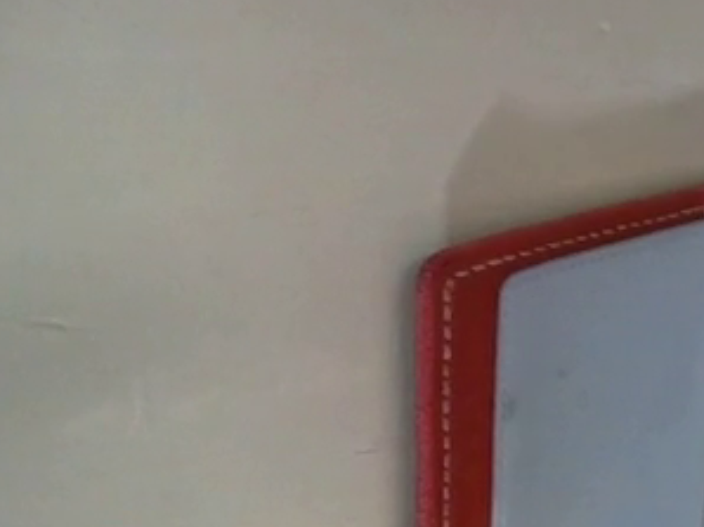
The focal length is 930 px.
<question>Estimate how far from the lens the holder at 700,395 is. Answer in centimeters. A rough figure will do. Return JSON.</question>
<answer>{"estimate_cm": 16}</answer>
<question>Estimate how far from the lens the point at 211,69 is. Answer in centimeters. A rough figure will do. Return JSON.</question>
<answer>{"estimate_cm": 11}</answer>
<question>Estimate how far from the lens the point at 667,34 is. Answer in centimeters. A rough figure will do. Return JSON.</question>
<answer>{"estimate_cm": 14}</answer>
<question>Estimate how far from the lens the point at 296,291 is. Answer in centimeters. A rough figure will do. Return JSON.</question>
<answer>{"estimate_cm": 12}</answer>
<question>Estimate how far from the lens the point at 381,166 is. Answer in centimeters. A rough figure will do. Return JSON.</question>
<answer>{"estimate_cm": 12}</answer>
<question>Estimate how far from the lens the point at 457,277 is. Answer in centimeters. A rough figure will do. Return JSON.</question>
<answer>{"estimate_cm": 13}</answer>
